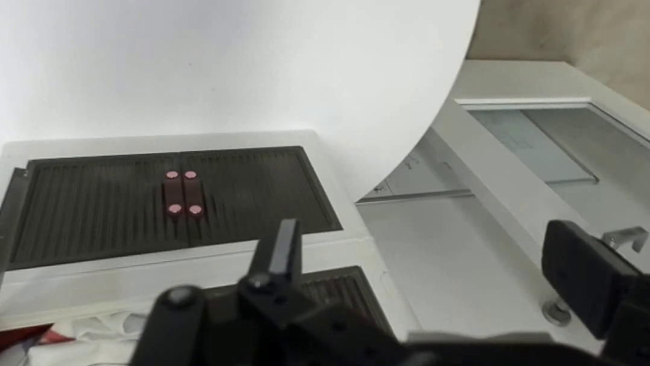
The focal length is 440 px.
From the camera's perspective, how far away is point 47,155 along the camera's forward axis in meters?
0.636

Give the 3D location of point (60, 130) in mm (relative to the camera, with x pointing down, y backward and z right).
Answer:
(-77, -657, -386)

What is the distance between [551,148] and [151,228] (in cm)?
130.5

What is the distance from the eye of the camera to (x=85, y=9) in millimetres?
578

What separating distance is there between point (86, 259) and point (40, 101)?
10.46 inches

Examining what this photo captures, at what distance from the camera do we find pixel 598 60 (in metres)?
1.966

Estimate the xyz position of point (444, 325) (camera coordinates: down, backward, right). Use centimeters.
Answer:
(29.1, -89.0, 24.4)

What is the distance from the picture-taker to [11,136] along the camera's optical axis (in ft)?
2.105

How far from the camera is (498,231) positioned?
1.144 meters

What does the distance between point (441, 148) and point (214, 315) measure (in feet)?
3.516

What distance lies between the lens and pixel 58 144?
0.658m

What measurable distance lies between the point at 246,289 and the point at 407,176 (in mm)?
1199

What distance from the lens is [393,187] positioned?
1234 mm

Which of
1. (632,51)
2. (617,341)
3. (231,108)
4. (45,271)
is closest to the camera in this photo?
(617,341)

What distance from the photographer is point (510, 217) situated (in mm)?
927

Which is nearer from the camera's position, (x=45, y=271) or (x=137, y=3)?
(x=45, y=271)

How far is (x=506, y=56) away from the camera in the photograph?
1.788 m

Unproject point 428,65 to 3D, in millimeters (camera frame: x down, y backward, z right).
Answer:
(-205, -765, 181)

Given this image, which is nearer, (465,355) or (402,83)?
(465,355)

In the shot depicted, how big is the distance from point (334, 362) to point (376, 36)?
68.4cm

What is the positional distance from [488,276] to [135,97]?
2.723 ft

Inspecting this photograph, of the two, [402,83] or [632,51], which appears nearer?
[402,83]

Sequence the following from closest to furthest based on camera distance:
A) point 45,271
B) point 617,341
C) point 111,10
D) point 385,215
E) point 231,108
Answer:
point 617,341
point 45,271
point 111,10
point 231,108
point 385,215
